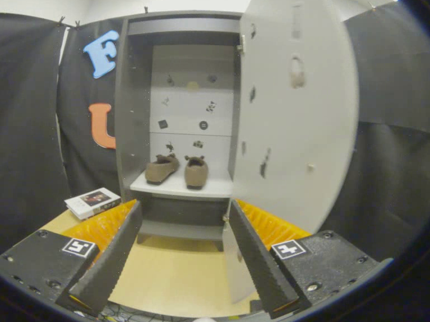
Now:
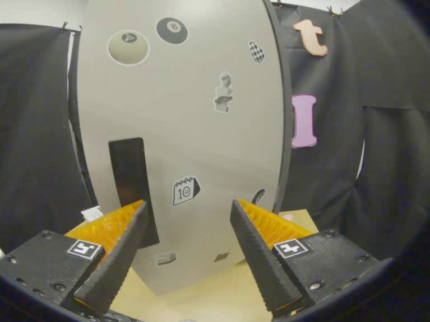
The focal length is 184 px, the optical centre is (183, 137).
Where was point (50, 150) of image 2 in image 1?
[35, 141]
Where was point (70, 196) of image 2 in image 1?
[51, 186]
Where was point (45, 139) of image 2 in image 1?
[32, 130]
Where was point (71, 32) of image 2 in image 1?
[66, 27]
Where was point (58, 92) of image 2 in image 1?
[47, 84]
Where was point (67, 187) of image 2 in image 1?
[49, 177]
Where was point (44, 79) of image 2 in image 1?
[35, 71]
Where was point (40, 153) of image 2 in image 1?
[26, 143]
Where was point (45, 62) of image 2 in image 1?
[39, 54]
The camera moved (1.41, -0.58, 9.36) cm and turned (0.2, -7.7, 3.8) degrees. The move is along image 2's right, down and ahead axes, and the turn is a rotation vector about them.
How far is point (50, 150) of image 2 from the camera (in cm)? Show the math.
Match in image 1: (35, 141)
Lens distortion: too large to triangulate
Depth ≈ 94.6 cm
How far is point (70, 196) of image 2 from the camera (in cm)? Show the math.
Match in image 1: (51, 186)
Lens distortion: too large to triangulate
Depth ≈ 103.4 cm
